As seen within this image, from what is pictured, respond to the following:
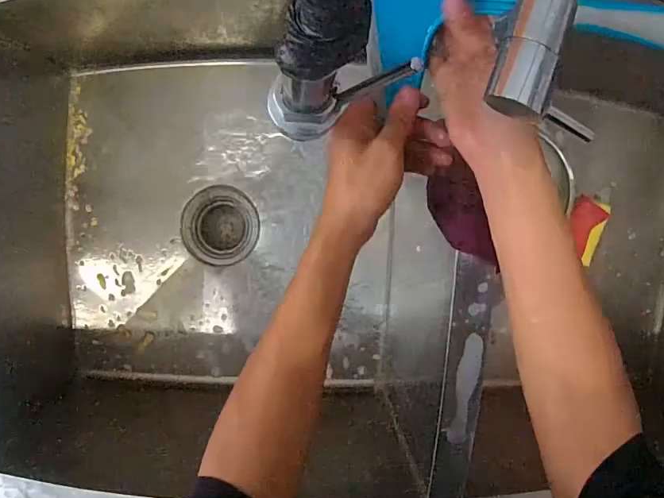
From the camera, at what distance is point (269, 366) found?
1.037 feet

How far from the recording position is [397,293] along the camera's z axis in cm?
70.4

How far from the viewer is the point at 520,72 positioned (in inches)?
7.24

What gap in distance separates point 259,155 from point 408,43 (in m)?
0.390

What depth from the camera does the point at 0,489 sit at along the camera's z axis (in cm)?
41.3

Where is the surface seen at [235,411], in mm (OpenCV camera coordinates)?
(-64, 108, 308)

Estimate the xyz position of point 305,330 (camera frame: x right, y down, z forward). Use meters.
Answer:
(-0.018, 0.055, 0.328)

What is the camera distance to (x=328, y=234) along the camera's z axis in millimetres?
342

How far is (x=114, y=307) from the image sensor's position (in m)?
0.703

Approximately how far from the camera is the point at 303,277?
1.096ft

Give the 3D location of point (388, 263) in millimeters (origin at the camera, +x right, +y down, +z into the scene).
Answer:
(82, 20, 710)

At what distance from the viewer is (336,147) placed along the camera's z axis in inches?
14.26

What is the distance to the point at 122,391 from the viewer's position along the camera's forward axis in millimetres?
718
